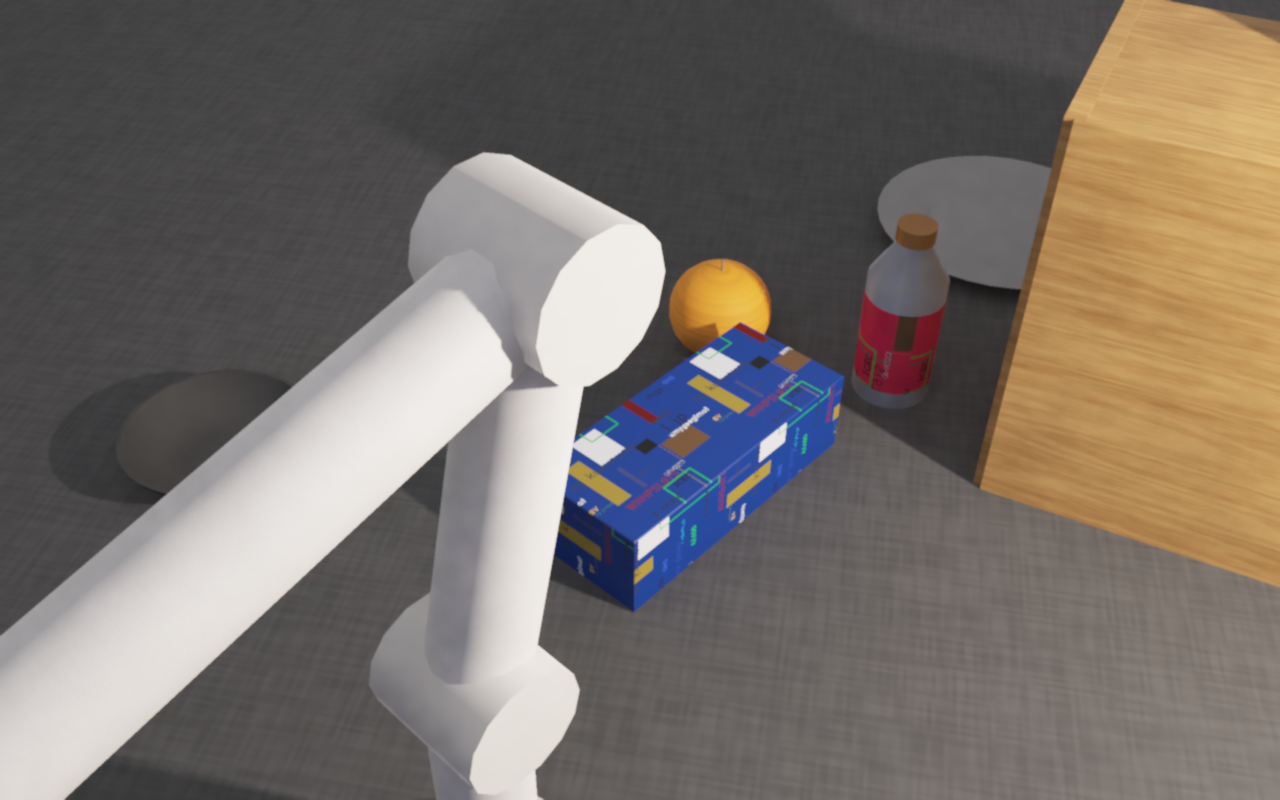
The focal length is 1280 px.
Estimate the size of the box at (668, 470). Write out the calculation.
Real span: about 24.0 cm
Opposite edges: (562, 560), (804, 356)
Span in pixels = sqrt((804 - 562)^2 + (560 - 356)^2) = 317 px
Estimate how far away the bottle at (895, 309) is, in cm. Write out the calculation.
Real span: about 6.1 cm
Opposite edges: (863, 303), (942, 318)
Span in pixels = sqrt((942 - 863)^2 + (318 - 303)^2) = 80 px
Distance from the camera = focal length * real span / span in pixels = 1280 * 6.1 / 80 = 97.6 cm
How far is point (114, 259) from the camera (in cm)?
117.3
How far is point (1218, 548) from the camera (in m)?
0.889
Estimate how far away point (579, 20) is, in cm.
157.5
